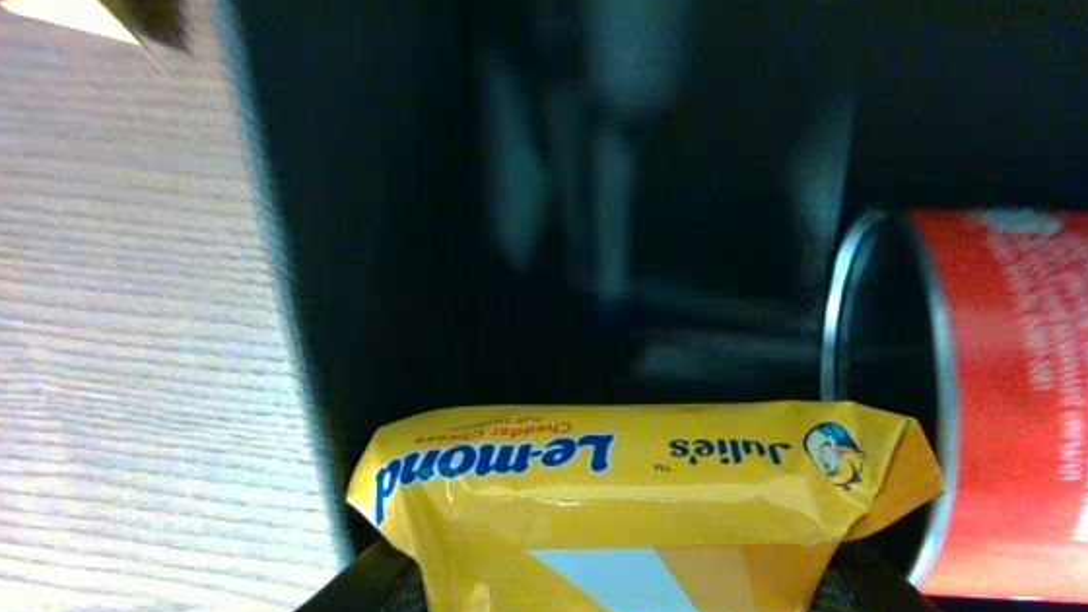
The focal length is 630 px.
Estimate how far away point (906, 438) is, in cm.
7.5
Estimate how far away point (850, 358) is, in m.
0.141
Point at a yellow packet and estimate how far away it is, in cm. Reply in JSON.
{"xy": [611, 527], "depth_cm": 7.2}
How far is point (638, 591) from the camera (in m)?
0.072
